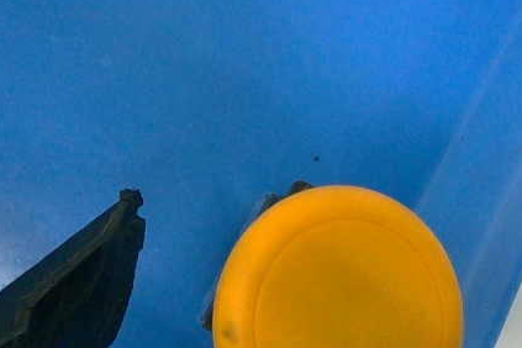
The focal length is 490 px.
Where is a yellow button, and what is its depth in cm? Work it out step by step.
Location: (338, 290)
Endpoints: (216, 287), (459, 287)
Size in pixels = 459 − 216 = 243 px
Real size ≈ 3.7 cm
Depth = focal length × real size ÷ size in pixels = 490 × 3.7 ÷ 243 = 7.5 cm
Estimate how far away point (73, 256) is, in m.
0.078
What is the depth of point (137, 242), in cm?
9.8
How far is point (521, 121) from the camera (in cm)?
14.2
